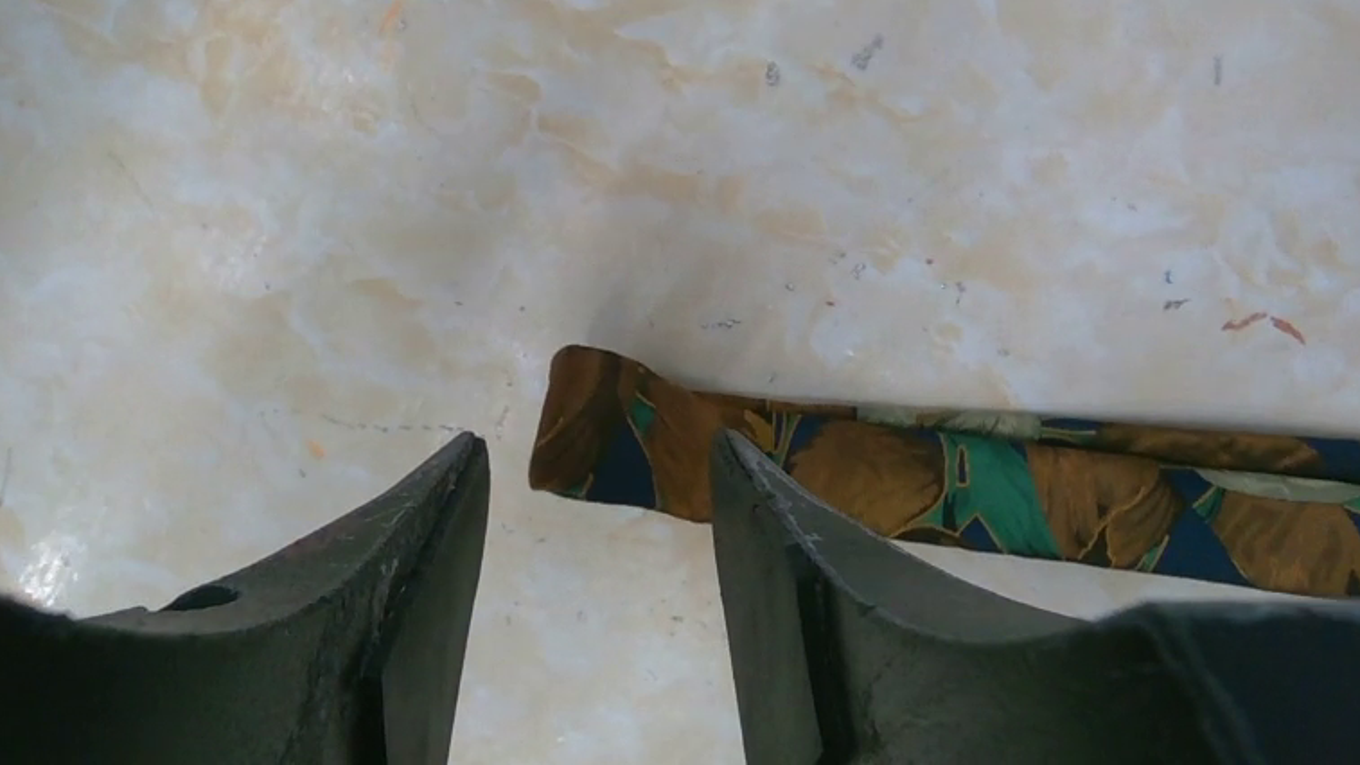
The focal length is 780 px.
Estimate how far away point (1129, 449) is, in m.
0.213
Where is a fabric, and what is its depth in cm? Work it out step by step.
Location: (1244, 509)
Opposite edges: (952, 545), (968, 413)
Size in the image = √((968 - 952)² + (545 - 413)²) = 133 px
Physical size ≈ 3.7 cm
Distance = focal length · physical size / size in the image = 780 · 3.7 / 133 = 21.7 cm
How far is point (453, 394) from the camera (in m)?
0.227
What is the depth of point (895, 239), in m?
0.213
